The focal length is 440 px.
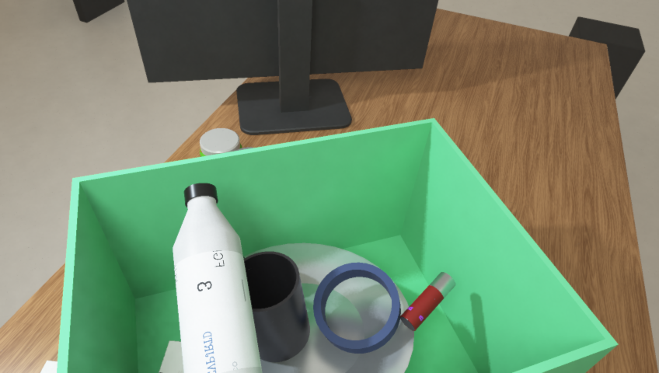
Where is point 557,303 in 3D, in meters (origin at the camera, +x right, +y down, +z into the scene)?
(0.200, 0.103, 0.390)

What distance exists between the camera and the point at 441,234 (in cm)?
56.5

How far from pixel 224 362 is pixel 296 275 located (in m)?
0.113

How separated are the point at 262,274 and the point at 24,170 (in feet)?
6.443

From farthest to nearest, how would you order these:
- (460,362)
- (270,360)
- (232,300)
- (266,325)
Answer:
(460,362)
(270,360)
(266,325)
(232,300)

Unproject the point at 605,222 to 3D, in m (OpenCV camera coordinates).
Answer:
(0.459, 0.060, 0.738)

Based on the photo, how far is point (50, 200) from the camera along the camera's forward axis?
1841mm

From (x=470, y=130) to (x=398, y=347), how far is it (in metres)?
0.559

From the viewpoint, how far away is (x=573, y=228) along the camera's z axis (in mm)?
725

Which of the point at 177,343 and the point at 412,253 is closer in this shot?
the point at 177,343

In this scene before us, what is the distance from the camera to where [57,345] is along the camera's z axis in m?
0.537

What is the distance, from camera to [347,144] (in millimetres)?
514

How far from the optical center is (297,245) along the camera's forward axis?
577 mm

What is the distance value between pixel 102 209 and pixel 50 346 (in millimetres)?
210

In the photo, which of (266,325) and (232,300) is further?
(266,325)

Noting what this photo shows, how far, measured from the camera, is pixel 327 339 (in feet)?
1.585

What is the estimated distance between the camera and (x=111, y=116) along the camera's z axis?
7.403 ft

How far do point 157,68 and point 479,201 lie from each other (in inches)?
23.95

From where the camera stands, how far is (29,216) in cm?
177.5

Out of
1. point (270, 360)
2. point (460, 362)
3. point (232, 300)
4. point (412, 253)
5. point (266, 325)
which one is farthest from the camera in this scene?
point (412, 253)

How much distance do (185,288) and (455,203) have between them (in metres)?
0.315

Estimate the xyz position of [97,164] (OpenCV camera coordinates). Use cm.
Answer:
(-104.8, -10.0, 200.6)
